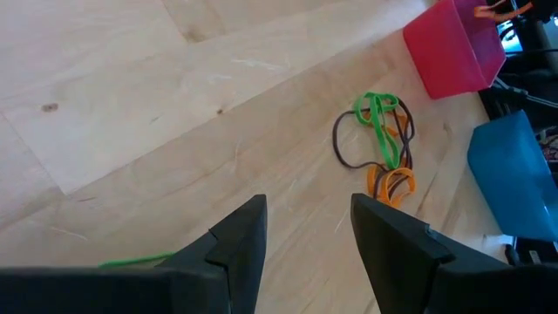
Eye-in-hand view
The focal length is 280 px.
> Pushing it toward the image centre, which direction does the blue basket near (508, 165) go: right or left?
left
> If the blue basket near (508, 165) were dragged vertically to the bottom of the photo, would the bottom-right quarter contain it?
yes
